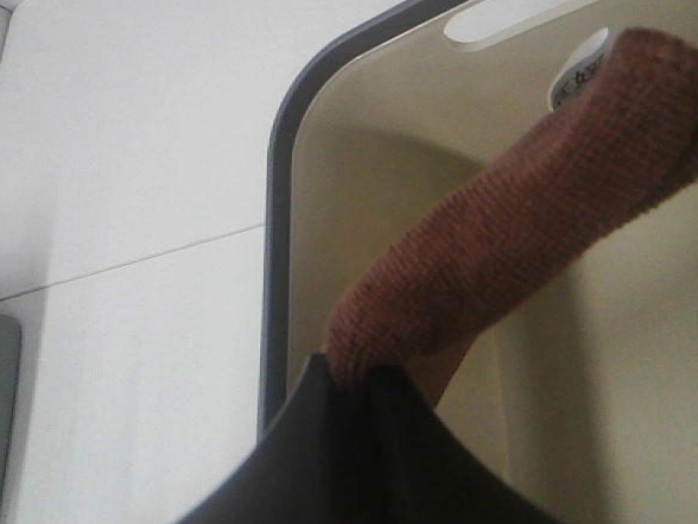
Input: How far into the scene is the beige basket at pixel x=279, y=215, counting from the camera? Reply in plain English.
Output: The z-distance from the camera to the beige basket at pixel x=279, y=215 is 27.0 cm.
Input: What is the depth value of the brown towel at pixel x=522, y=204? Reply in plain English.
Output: The brown towel at pixel x=522, y=204 has a depth from the camera of 10.5 cm.
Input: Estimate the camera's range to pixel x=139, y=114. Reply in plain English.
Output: The distance from the camera to pixel x=139, y=114 is 73.7 cm.
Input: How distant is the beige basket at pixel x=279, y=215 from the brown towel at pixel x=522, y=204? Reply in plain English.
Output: The segment joining the brown towel at pixel x=522, y=204 and the beige basket at pixel x=279, y=215 has a length of 17.7 cm.
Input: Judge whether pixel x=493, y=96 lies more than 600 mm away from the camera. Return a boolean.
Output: False
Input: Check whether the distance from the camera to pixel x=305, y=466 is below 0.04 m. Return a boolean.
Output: False
